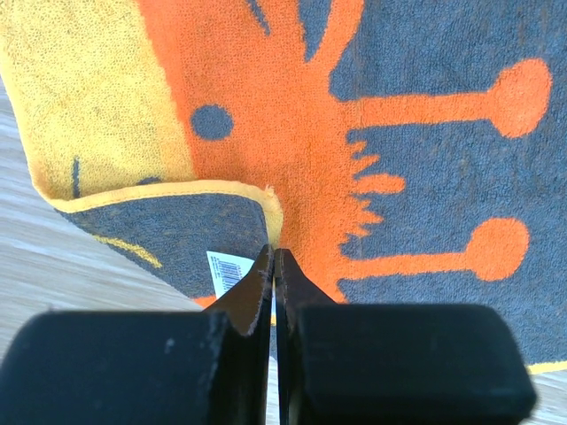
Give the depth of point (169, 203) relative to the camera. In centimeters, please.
That's 18.2 centimeters.
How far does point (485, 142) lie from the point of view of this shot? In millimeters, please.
179 millimeters, roughly.
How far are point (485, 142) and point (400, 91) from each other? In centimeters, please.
About 5.3 centimeters, straight-line.
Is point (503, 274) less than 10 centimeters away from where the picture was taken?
no
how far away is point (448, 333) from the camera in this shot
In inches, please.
1.3 inches from the camera.
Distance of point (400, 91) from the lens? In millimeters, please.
170 millimeters or so.
